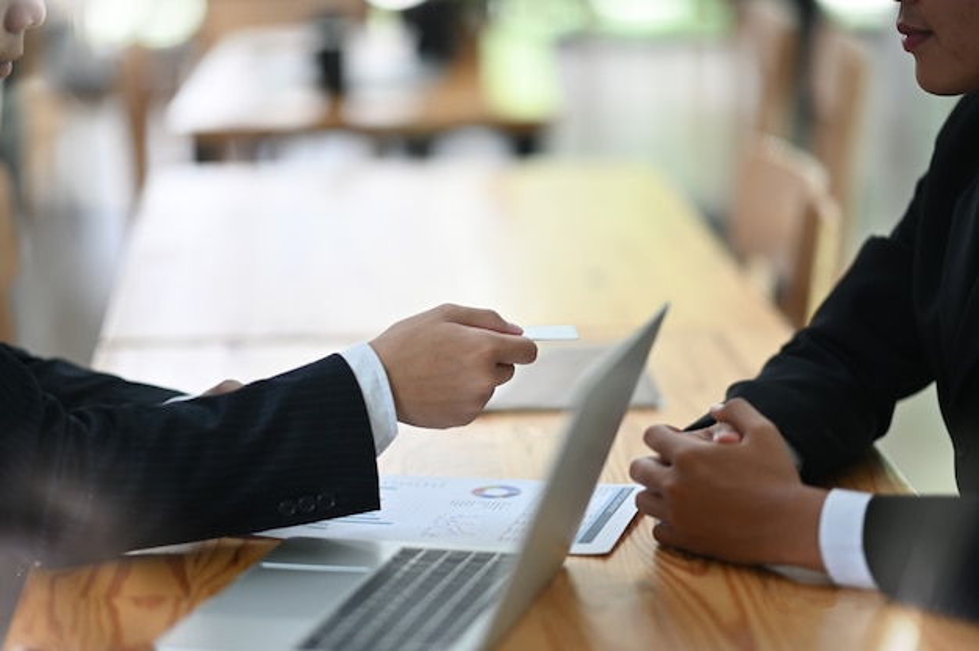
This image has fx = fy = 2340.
The range from the camera to the chart on paper is 1.7 m.
From the look of it, the white shirt cuff at (374, 393) is 1.6 m from the camera.
End to end, the chart on paper spans about 0.3 m.
